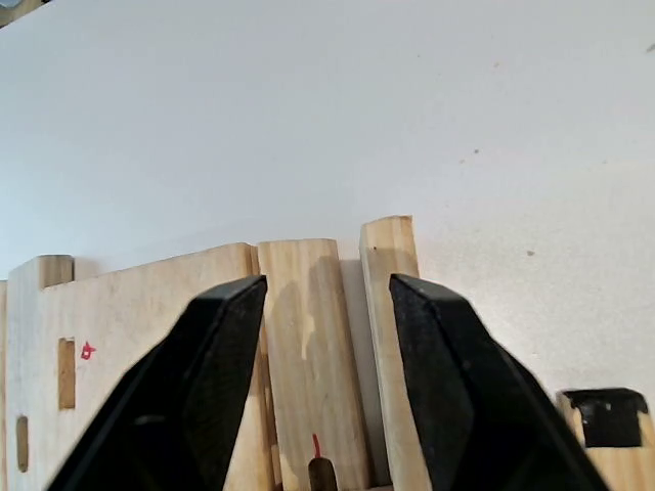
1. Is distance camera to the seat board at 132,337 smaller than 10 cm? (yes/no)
no
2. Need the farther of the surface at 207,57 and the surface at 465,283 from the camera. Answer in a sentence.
The surface at 207,57 is the farther one.
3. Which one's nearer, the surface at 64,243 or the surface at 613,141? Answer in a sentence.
The closer one is the surface at 613,141.
